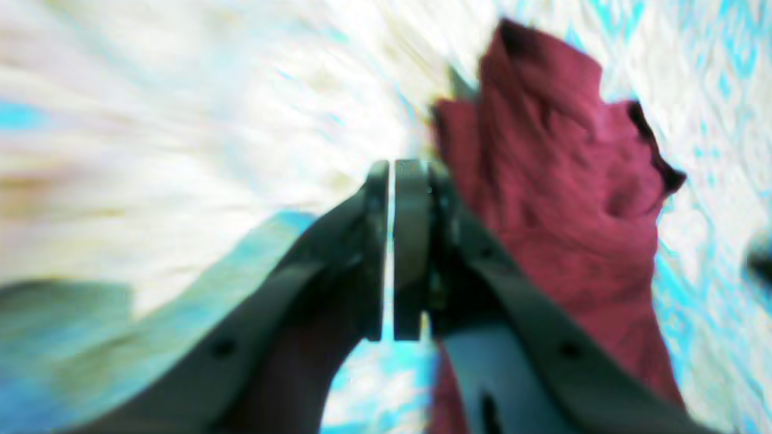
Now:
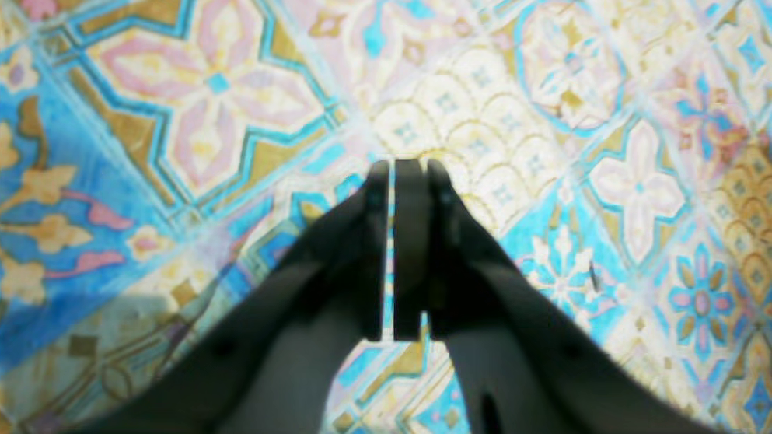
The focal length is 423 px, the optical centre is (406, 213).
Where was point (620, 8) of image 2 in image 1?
[404, 30]
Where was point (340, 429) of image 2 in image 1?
out of view
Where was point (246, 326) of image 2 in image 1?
on the gripper
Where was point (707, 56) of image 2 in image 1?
hidden
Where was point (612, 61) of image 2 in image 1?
[399, 108]
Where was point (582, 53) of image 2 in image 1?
[352, 110]
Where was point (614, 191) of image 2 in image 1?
hidden
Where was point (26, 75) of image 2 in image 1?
out of view
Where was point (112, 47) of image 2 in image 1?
out of view
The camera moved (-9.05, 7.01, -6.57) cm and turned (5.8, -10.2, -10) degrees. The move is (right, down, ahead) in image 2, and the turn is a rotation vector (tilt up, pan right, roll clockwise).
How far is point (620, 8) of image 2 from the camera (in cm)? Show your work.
Match in image 1: (404, 30)
Lens distortion: small
Without the rotation = (404, 30) rotated by (-5.8, 10.2, 10) degrees = (506, 84)
Disparity in x = 506 − 620 = -114 px
Pixels from centre = 506 − 406 = 100 px
Depth = (focal length × move right − pixels from centre × move ahead) / disparity = (423 × (-9.05) − 100 × (-6.57)) / (-114) = (-3828.15 − (-657)) / (-114) = -3171.15 / (-114) = 27.8 cm
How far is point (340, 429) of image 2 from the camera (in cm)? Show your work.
Match in image 1: out of view, so can't triangulate
Depth ≈ 17.5 cm
